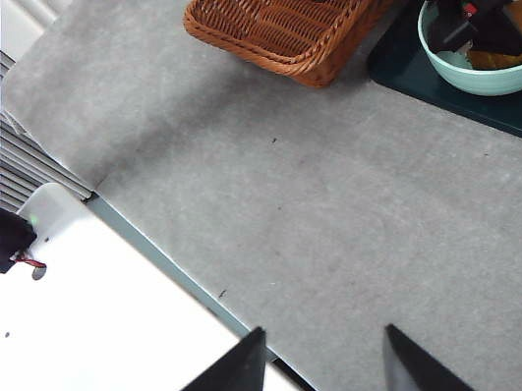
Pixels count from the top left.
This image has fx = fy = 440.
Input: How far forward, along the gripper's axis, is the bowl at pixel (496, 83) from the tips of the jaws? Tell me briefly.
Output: Estimated 0.240 m.
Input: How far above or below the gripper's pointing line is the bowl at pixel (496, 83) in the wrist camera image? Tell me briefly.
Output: Shift 0.058 m up to line up.
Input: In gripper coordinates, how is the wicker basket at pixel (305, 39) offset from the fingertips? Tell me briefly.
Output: It's 0.018 m left, 0.094 m up and 0.399 m forward.
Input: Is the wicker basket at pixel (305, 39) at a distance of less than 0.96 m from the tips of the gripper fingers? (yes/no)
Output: yes
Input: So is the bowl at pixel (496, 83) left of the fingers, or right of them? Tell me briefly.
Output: The answer is right.
